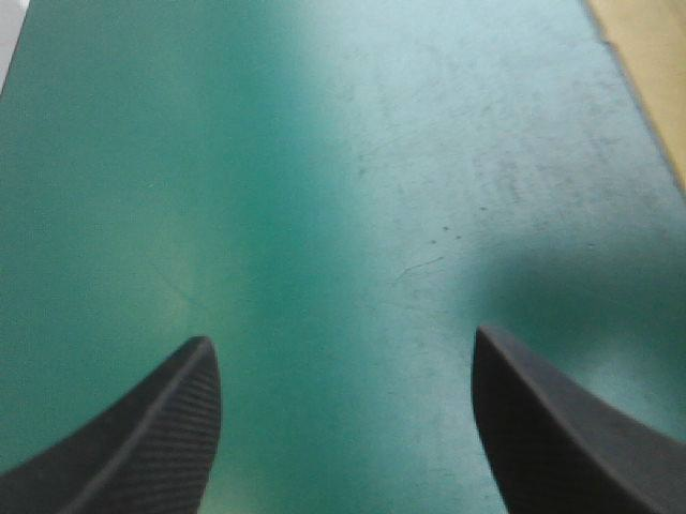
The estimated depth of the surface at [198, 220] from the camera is 0.38 m.
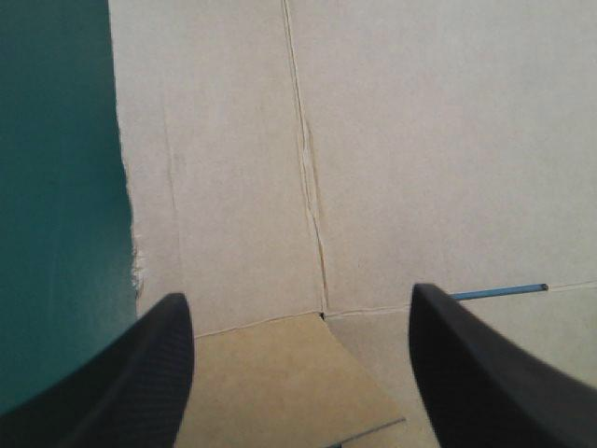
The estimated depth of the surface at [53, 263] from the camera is 0.28 m.
